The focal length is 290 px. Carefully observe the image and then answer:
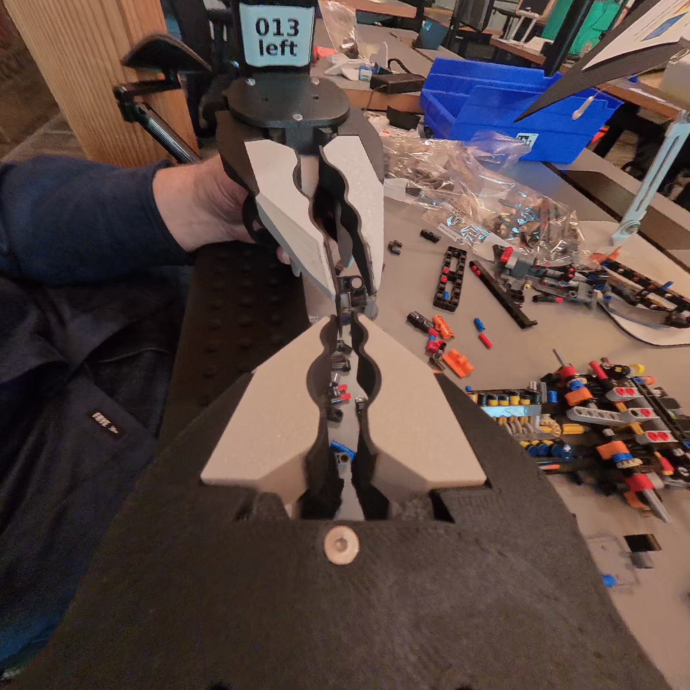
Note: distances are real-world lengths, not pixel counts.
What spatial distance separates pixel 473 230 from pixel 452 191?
0.081 m

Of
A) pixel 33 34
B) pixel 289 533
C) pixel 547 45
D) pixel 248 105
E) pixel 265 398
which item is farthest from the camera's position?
pixel 547 45

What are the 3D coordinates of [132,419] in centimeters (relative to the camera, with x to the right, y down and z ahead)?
(-19.7, 6.9, 26.9)

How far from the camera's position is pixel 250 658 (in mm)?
38

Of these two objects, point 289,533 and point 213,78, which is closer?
point 289,533

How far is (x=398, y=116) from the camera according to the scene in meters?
0.585

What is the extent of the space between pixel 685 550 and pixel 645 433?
7.4 centimetres

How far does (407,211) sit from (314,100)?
0.842 feet

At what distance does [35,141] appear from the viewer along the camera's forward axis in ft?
6.309

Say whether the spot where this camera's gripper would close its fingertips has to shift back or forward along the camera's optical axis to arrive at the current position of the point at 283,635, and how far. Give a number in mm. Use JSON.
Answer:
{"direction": "back", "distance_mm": 112}

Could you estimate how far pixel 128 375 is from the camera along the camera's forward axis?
292mm

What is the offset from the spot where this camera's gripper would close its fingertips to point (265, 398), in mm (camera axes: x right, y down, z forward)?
(-24, 30, -68)

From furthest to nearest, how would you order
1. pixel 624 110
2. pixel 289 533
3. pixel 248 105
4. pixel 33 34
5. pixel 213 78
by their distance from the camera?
pixel 624 110 > pixel 213 78 > pixel 33 34 > pixel 248 105 > pixel 289 533

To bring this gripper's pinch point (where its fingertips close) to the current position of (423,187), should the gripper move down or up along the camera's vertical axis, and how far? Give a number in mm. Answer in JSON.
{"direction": "up", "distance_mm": 189}

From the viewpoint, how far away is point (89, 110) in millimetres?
516

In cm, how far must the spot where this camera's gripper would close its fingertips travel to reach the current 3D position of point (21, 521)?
30.4

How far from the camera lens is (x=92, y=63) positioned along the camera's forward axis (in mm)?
472

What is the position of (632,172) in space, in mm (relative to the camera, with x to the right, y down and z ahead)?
(1818, -1090, 1832)

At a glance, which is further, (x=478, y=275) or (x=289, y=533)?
(x=478, y=275)

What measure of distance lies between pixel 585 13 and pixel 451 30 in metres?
0.857

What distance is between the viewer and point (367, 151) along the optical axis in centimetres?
16.7

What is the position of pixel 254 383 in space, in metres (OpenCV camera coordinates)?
(-0.028, 0.012, 0.089)

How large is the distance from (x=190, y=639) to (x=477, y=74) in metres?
0.885

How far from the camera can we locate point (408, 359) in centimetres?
10.0

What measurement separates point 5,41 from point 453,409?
3511 millimetres

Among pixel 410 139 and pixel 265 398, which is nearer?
pixel 265 398

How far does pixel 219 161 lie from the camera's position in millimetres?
227
